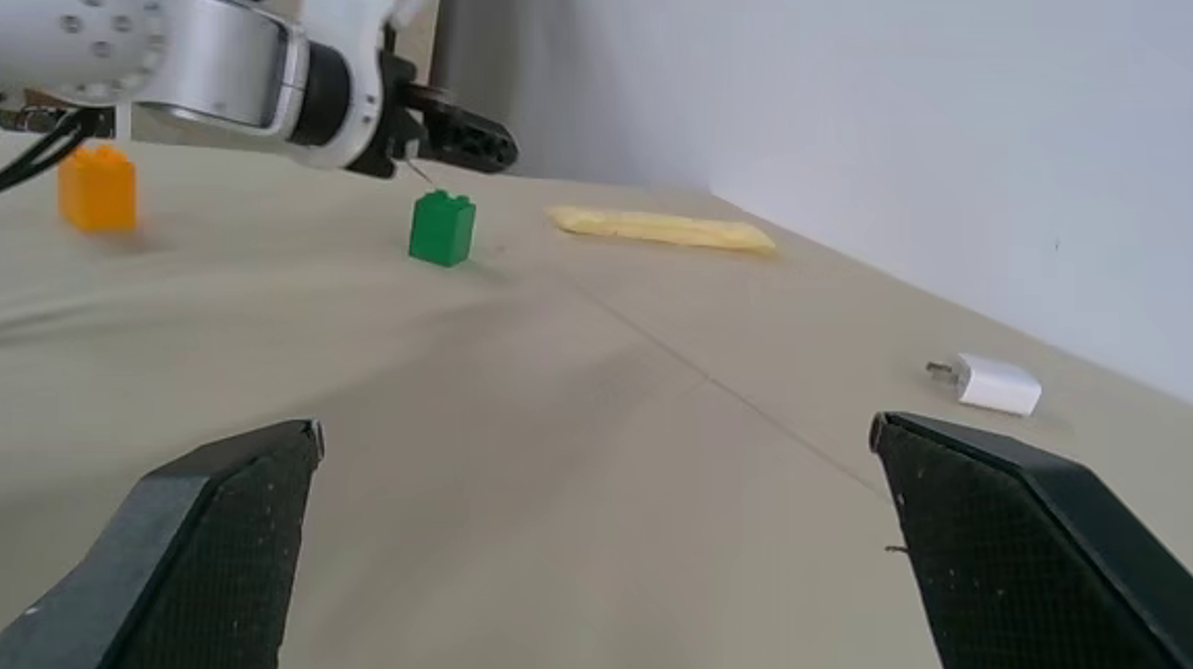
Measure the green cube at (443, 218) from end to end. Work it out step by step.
Actual size ≈ 4.7 cm
Edge pixels: (437, 265), (447, 193)
Size in pixels = sqrt((447 - 437)^2 + (265 - 193)^2) = 73 px
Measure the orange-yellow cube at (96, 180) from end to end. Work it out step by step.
Actual size ≈ 4.3 cm
Edge pixels: (95, 150), (98, 231)
Size in pixels = sqrt((98 - 95)^2 + (231 - 150)^2) = 81 px
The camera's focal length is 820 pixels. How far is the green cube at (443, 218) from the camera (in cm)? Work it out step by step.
Depth = focal length * actual size / size in pixels = 820 * 4.7 / 73 = 52.8 cm
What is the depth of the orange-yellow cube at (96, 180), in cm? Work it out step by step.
Depth = focal length * actual size / size in pixels = 820 * 4.3 / 81 = 43.5 cm
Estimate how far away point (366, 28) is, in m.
0.370
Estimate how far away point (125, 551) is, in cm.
6.6
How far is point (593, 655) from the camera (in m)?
0.229
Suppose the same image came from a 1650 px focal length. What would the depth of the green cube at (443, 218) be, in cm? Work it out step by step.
Depth = focal length * actual size / size in pixels = 1650 * 4.7 / 73 = 106.2 cm
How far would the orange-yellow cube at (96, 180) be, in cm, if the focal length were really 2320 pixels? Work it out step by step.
Depth = focal length * actual size / size in pixels = 2320 * 4.3 / 81 = 123.2 cm
